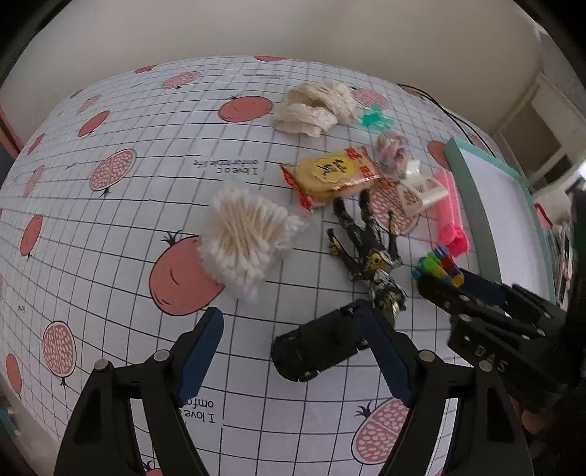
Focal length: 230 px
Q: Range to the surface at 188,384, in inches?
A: 2.4 in
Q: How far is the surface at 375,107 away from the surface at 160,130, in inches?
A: 11.4 in
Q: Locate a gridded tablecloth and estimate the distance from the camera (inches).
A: 110,227, 6.7 in
